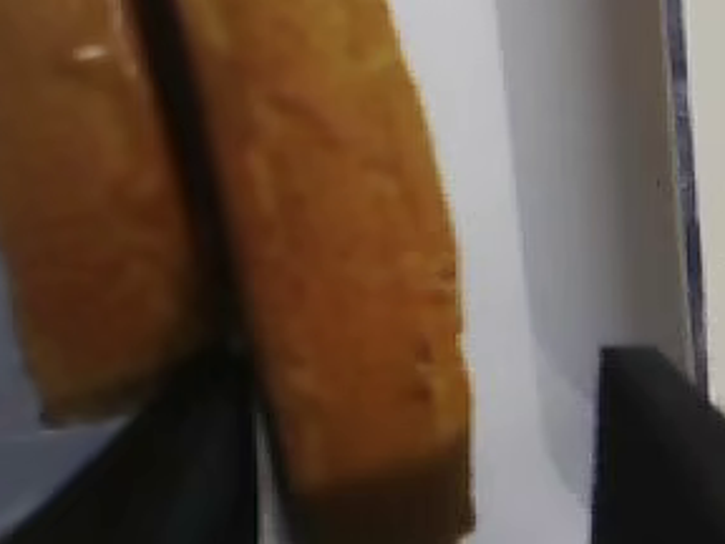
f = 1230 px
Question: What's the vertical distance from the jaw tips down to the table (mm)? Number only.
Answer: 90

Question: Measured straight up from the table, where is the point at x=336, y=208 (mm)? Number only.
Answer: 106

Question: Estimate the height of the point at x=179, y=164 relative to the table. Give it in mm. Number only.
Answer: 99

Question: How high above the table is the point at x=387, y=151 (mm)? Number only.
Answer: 105

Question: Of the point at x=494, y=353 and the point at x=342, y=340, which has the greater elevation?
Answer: point at x=342, y=340

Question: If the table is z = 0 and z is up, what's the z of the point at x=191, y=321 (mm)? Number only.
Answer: 100

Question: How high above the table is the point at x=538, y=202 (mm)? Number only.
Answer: 0

